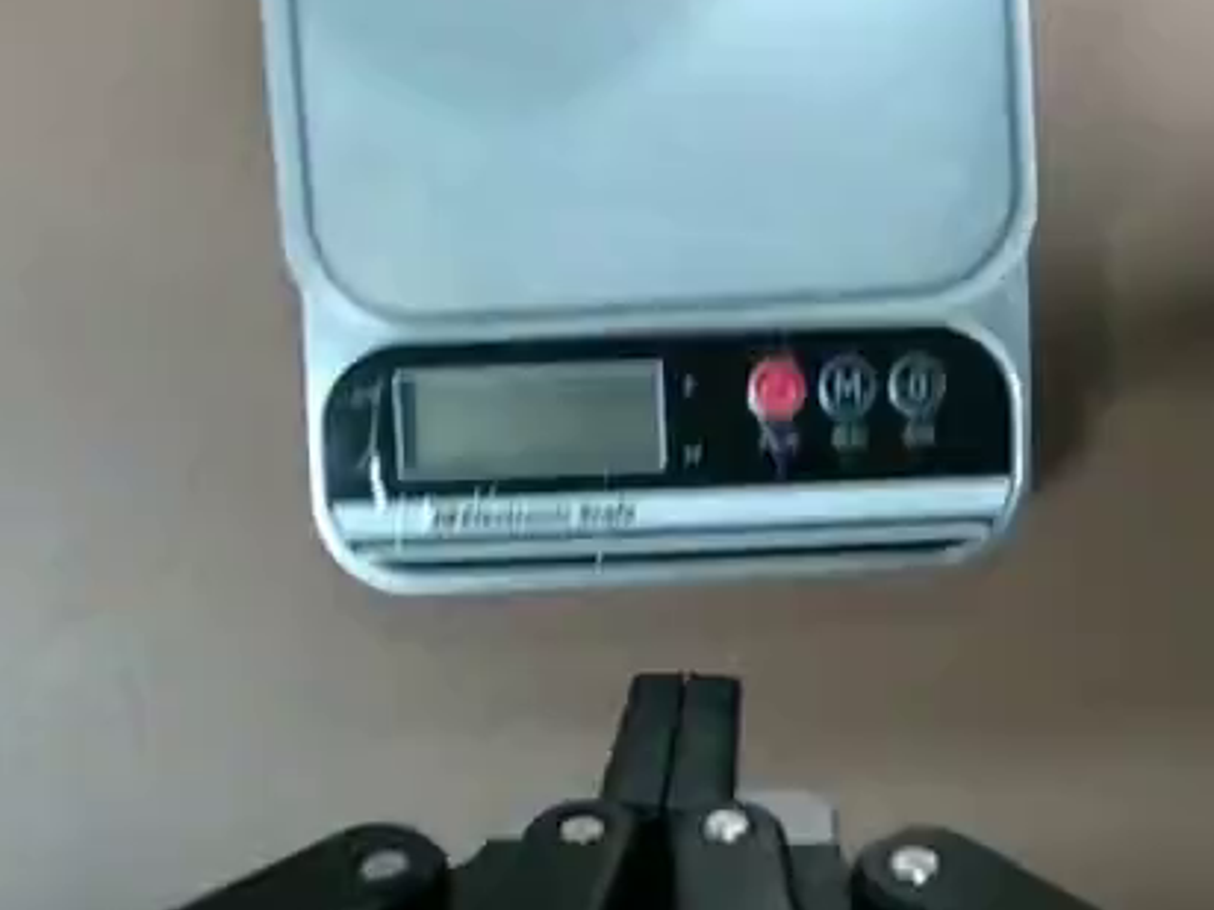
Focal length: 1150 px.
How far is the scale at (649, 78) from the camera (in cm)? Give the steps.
True span: about 14.5 cm
Edges: (273, 121), (1030, 89)
Apparent span = sqrt((1030 - 273)^2 + (121 - 89)^2) = 758 px
Depth = focal length * true span / apparent span = 1150 * 14.5 / 758 = 22.0 cm
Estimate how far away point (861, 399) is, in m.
0.242
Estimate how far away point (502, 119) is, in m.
0.219
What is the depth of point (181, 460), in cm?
25.3
